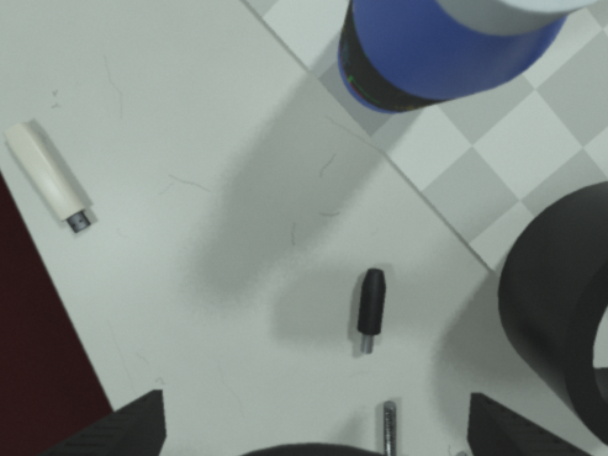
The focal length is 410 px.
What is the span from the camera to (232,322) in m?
0.187

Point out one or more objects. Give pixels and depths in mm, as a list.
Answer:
- plug (371, 308): 172 mm
- bottle (445, 42): 74 mm
- bolt (390, 429): 189 mm

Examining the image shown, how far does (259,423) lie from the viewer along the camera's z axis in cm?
19.8

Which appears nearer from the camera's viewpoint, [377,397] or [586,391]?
[586,391]

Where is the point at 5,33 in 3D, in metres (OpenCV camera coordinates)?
(-0.119, -0.078, 0.161)

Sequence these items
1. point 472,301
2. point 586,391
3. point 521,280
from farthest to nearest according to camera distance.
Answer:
point 472,301
point 521,280
point 586,391

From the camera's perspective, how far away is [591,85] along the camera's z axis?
159 mm

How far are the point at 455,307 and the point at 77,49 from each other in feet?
0.633

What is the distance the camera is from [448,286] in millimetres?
180

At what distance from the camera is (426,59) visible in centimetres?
8.0

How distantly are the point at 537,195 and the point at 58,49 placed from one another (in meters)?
0.204

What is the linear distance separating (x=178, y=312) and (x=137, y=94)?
0.096 metres

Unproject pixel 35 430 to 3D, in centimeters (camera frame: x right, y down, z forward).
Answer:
(-70.7, 53.4, 106.1)

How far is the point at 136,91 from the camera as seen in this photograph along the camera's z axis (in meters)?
0.165

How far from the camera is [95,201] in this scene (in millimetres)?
176

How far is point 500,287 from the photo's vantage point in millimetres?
176

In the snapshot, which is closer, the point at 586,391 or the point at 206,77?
the point at 586,391
